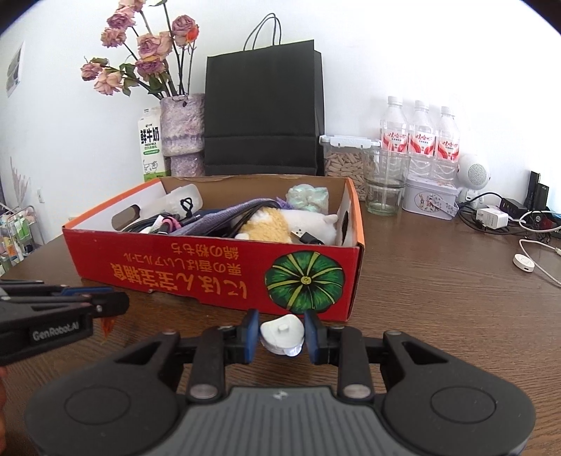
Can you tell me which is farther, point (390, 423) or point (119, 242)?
point (119, 242)

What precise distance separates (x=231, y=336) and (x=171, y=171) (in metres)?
0.618

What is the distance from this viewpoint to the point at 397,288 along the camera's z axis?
0.246 meters

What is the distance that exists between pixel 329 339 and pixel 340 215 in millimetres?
279

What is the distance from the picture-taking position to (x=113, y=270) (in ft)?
0.755

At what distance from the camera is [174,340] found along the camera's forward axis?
8.2 centimetres

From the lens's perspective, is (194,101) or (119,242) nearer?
(119,242)

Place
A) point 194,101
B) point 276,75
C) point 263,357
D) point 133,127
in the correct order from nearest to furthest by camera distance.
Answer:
1. point 263,357
2. point 276,75
3. point 194,101
4. point 133,127

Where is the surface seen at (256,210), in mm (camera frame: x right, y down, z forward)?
(-26, -44, 264)

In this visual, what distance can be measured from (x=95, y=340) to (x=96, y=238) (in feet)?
0.318

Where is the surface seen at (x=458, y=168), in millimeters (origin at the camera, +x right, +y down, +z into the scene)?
(393, -188, 462)

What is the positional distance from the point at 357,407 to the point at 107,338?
221 mm

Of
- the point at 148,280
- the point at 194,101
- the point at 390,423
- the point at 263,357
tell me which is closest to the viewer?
the point at 390,423

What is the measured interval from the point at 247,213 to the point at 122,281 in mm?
151

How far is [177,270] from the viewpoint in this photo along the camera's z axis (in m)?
0.207

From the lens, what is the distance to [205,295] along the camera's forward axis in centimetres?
21.7

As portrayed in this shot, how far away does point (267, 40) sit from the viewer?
0.476 meters

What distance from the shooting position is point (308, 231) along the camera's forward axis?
277 mm

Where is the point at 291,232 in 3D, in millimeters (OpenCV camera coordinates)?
(10, -22, 268)

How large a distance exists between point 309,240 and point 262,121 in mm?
343

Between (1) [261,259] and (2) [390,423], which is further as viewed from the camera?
(1) [261,259]

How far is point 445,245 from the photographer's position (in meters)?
0.332

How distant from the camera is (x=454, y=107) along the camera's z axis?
43.4cm
